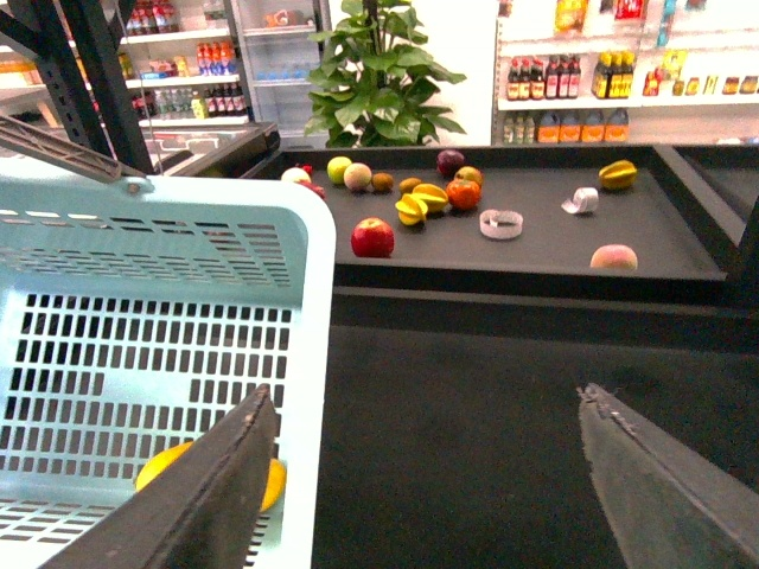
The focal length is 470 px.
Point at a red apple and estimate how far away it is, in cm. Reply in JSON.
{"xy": [371, 237], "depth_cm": 104.2}
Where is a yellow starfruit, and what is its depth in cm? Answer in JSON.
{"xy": [618, 174], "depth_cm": 125.2}
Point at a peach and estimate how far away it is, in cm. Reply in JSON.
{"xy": [613, 256], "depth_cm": 89.2}
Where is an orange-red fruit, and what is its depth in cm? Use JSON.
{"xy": [464, 195], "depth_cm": 123.9}
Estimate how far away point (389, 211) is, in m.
1.284
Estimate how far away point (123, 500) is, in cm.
44.5
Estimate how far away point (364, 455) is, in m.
0.614
